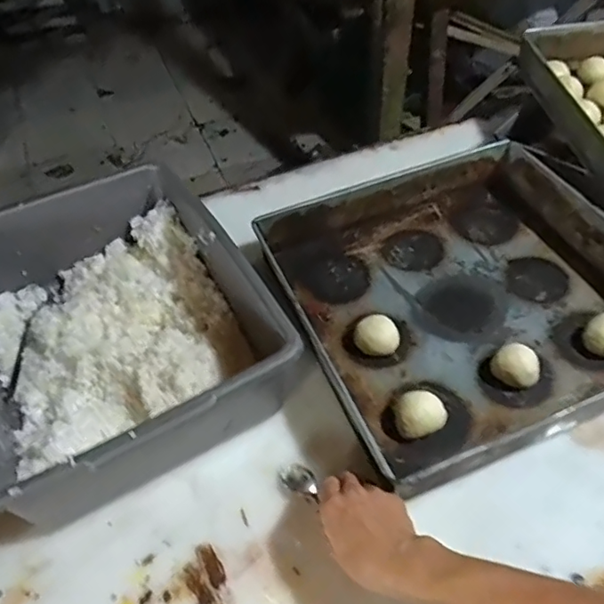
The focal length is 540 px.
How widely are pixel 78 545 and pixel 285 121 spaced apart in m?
2.21

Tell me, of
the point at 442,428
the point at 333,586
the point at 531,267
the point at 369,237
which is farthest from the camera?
the point at 369,237

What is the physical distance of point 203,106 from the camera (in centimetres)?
262.5

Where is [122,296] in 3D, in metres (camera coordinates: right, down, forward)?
(-0.218, -0.005, 0.678)

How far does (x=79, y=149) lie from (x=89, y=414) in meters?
2.32

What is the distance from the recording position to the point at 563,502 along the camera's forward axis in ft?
1.62

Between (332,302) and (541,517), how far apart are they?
35.2 centimetres

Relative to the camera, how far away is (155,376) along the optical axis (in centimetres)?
59.0

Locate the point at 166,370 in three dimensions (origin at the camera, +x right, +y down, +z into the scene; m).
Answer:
(-0.145, 0.075, 0.590)

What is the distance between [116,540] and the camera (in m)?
0.52

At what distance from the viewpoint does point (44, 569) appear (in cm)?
50.0

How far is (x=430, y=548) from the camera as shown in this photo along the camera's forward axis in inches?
16.54

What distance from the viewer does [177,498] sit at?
0.54 meters

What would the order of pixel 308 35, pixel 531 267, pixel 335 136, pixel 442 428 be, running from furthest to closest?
pixel 335 136 > pixel 308 35 > pixel 531 267 > pixel 442 428

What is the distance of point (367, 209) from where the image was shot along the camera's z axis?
0.77 m

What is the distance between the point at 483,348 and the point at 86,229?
52.7cm

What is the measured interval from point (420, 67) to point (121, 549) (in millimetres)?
1581

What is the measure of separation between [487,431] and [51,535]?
44.7cm

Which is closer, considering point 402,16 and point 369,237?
point 369,237

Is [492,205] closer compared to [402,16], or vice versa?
[492,205]

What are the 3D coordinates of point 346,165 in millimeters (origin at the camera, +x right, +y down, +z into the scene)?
(73, -220, 890)

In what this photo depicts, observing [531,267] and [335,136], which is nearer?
[531,267]

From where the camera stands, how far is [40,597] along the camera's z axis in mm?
484
